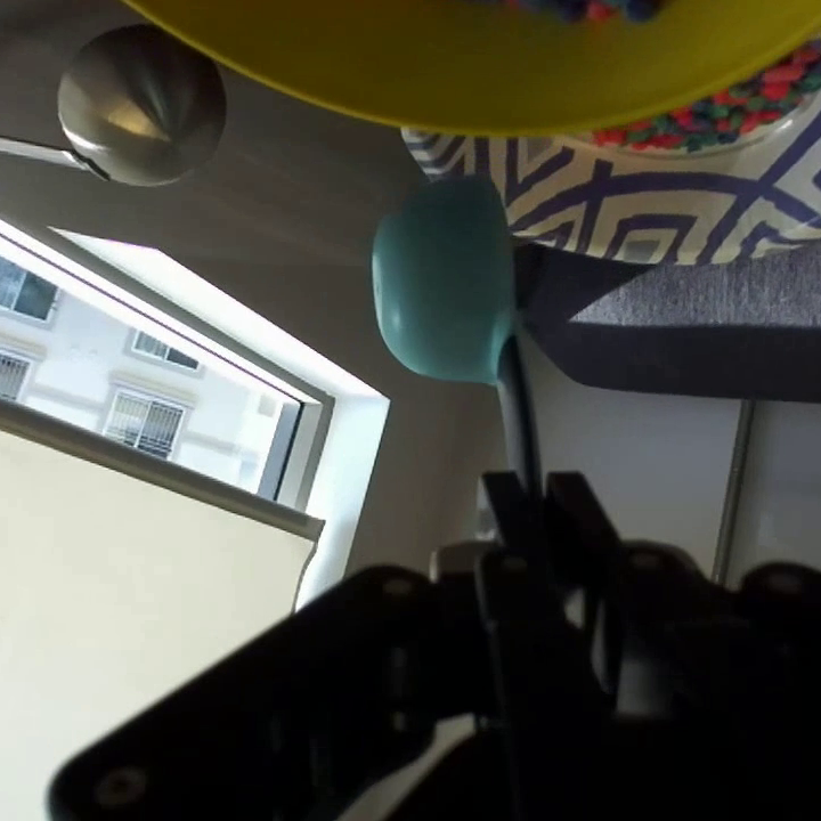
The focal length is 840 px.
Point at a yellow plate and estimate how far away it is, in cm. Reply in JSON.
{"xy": [449, 81], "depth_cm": 21.9}
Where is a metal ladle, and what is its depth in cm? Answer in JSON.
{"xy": [144, 103], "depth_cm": 34.1}
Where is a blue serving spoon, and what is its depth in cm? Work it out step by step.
Location: (446, 285)
Opposite edges: (390, 351), (517, 335)
Size in pixels = √((517 − 390)² + (351 − 335)²) = 128 px
Physical size ≈ 3.1 cm
Depth = focal length × physical size ÷ size in pixels = 840 × 3.1 ÷ 128 = 20.3 cm
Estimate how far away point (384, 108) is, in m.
0.22
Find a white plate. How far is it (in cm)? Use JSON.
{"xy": [644, 217], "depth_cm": 33.8}
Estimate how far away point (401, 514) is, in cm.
180.0
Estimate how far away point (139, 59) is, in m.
0.34
